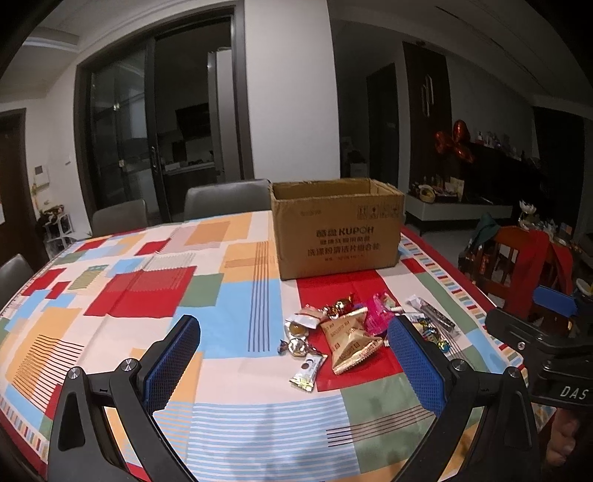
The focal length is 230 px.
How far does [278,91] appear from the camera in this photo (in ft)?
4.003

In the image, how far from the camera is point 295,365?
0.253m

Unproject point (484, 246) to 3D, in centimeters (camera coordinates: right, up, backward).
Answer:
(55.1, 1.6, -48.9)

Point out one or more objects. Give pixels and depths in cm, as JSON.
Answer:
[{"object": "open cardboard box", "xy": [337, 232], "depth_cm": 37.9}]

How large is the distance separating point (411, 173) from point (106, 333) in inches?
112.30

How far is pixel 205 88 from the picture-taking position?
2695 mm

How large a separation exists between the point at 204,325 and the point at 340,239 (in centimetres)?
26.4

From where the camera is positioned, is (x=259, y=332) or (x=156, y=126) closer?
(x=259, y=332)

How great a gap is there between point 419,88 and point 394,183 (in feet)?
4.462

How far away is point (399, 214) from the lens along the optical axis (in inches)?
14.75

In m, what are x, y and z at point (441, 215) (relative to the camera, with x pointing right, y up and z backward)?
(1.641, 0.411, -2.135)

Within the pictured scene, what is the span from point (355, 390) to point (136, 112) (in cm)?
204.5

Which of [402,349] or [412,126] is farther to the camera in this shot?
[412,126]

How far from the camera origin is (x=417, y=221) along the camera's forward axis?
2.380 metres

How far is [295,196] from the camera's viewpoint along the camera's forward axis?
48.7 cm

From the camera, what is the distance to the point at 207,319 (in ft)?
1.094

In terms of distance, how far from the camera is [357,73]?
2.792 metres
